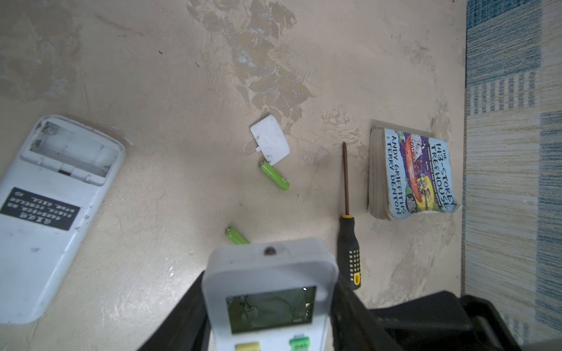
Give me the range from the camera to the loose white battery cover located at [270, 139]. -> 227 mm
how much farther is pixel [140, 288] compared to the white remote located at [269, 273] -> 106 mm
Please report the distance between the lens and the desk located at [182, 91]. -> 190 mm
